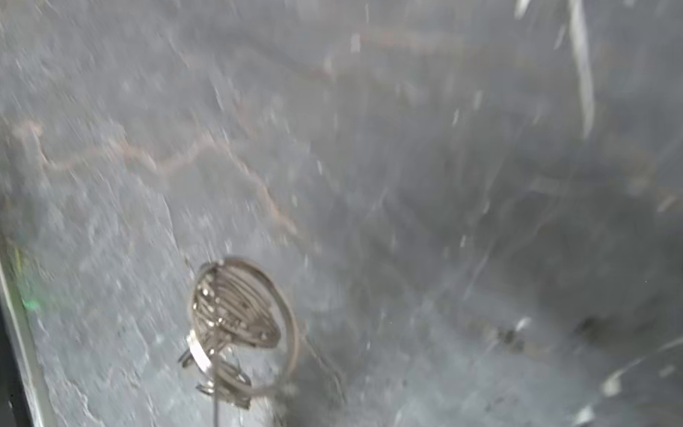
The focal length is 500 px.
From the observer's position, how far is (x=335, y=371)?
22.1cm

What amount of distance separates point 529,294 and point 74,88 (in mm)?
301

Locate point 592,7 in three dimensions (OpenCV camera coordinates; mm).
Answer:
(90, -73, 213)

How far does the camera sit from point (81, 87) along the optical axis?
0.320 m

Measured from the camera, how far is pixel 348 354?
0.220 m

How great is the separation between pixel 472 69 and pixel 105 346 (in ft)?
0.751

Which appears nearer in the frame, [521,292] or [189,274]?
[521,292]

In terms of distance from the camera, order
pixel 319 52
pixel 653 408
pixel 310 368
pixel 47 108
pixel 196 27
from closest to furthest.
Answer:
pixel 653 408 → pixel 310 368 → pixel 319 52 → pixel 196 27 → pixel 47 108

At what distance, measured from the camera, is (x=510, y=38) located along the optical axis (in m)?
0.222

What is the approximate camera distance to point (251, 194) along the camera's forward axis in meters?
0.252

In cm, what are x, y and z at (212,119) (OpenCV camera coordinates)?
(-7.3, -4.9, 27.0)

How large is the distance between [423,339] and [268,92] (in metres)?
0.134

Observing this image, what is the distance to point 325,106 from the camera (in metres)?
0.246

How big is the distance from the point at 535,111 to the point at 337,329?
0.367 feet

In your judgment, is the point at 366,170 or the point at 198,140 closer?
the point at 366,170

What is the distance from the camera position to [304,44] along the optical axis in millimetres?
257

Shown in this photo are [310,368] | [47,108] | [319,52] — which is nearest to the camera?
[310,368]

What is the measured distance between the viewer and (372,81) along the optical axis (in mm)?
240

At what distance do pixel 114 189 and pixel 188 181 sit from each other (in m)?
0.059

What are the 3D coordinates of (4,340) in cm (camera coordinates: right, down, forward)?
(-21.9, 7.9, 29.1)

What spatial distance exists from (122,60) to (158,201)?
105 millimetres

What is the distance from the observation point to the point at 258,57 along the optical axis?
267 mm

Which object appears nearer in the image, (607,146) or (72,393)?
(607,146)
